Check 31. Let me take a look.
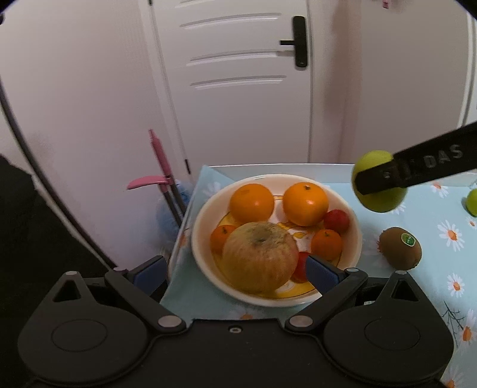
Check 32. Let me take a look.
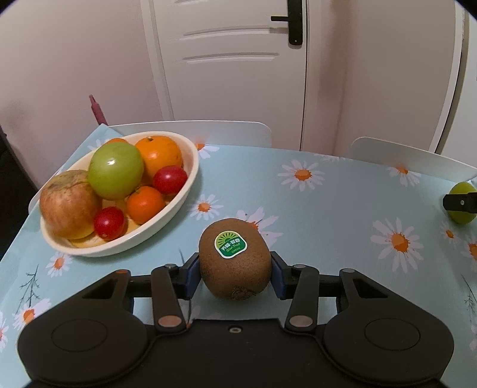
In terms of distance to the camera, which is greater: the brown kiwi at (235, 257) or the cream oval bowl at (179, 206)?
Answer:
the cream oval bowl
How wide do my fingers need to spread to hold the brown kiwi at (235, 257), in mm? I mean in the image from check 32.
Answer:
about 42 mm
